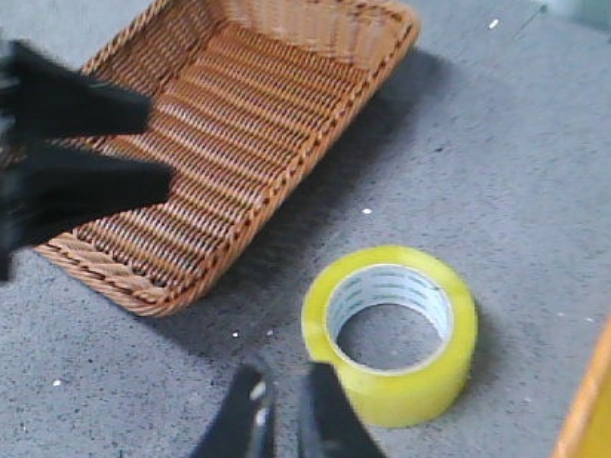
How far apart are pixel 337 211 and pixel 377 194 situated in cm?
3.5

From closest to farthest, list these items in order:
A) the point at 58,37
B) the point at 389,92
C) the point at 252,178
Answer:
the point at 252,178 → the point at 389,92 → the point at 58,37

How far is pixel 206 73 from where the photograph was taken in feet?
2.248

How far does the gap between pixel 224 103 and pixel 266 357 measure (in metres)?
0.256

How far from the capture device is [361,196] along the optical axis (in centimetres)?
58.8

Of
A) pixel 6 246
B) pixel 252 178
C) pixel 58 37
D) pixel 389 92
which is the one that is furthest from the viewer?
pixel 58 37

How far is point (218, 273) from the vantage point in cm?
48.8

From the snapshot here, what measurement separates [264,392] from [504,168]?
516 mm

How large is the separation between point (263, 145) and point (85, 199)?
0.316 metres

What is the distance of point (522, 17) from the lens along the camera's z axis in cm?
68.7

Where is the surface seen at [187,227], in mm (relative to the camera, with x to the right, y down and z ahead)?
(-95, -1, 579)

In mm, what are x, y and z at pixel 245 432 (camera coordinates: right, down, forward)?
(-7, 25, 90)

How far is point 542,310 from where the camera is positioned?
50.9cm

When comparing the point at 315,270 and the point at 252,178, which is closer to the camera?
the point at 315,270

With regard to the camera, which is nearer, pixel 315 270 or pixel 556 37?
pixel 315 270

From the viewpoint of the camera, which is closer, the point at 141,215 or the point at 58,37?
the point at 141,215

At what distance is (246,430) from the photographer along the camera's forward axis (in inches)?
3.54

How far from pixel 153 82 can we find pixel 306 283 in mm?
264

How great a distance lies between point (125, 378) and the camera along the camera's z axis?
1.700 feet

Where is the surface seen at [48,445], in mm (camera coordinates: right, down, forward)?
(-177, 149, 497)

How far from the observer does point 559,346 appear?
0.492 m

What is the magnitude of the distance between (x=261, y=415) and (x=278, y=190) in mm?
432

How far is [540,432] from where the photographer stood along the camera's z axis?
0.460 metres
